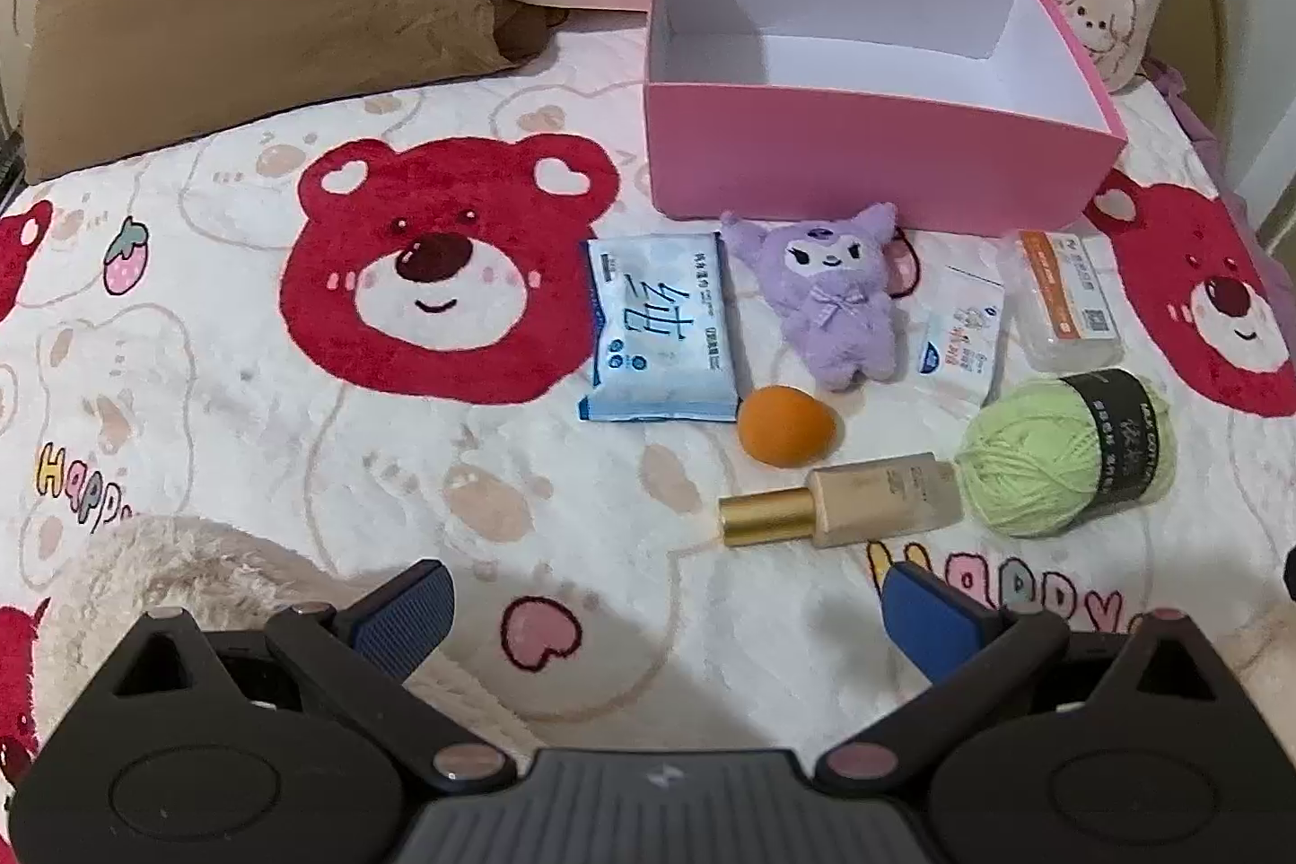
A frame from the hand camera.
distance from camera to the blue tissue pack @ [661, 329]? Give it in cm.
It's 36.6 cm away.

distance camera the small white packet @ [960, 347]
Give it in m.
Roughly 0.348 m from the viewpoint.

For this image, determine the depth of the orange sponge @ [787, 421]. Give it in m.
The orange sponge @ [787, 421] sits about 0.332 m away.

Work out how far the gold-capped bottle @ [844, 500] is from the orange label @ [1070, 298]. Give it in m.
It comes to 0.198 m.

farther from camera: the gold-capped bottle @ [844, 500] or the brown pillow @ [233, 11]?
The farther one is the brown pillow.

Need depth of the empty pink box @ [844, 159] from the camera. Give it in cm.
The empty pink box @ [844, 159] sits about 35.1 cm away.

